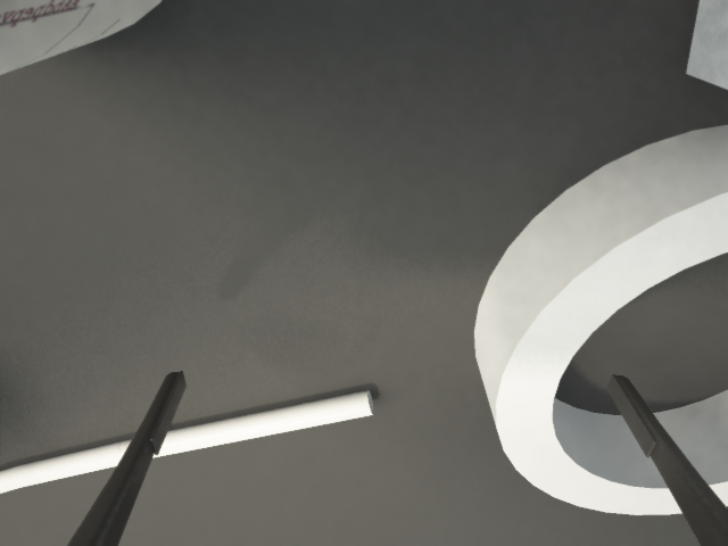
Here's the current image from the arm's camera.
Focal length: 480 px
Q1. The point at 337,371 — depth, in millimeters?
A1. The point at 337,371 sits about 135 millimeters away.

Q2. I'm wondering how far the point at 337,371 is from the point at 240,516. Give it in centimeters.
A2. ~8.2 centimeters

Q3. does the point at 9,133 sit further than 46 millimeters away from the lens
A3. yes

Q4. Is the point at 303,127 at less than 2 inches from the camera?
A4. no

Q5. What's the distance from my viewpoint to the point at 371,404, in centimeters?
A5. The depth is 14.0 centimeters.

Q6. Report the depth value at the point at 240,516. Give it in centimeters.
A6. 17.5 centimeters.

